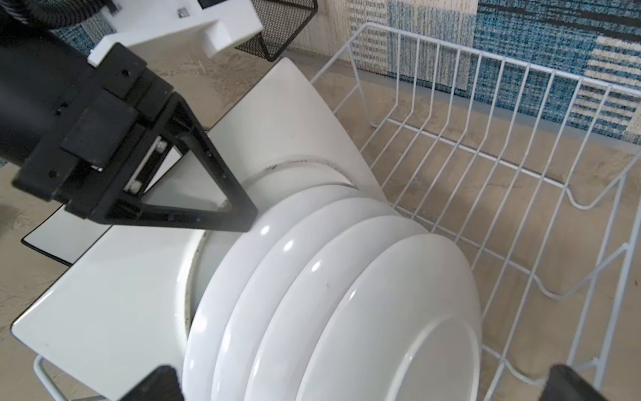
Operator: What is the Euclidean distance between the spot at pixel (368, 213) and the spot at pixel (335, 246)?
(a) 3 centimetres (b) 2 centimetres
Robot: a
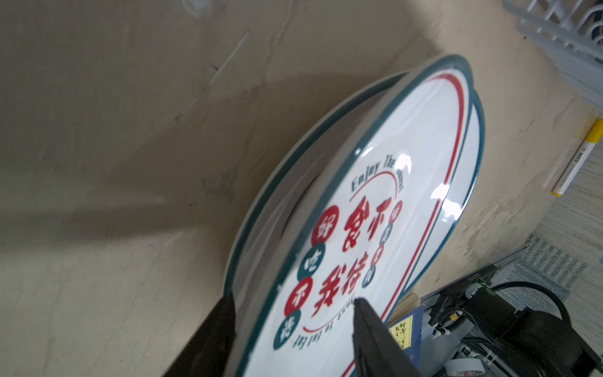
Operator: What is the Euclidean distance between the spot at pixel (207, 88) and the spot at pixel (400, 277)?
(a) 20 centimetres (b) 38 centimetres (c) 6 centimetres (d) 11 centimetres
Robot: a
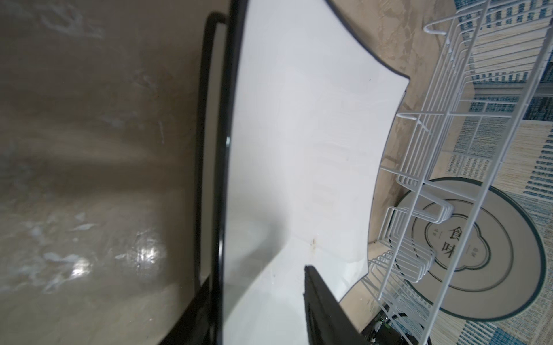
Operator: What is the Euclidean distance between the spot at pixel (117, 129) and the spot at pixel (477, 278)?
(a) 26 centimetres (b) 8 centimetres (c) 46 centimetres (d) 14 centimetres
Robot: c
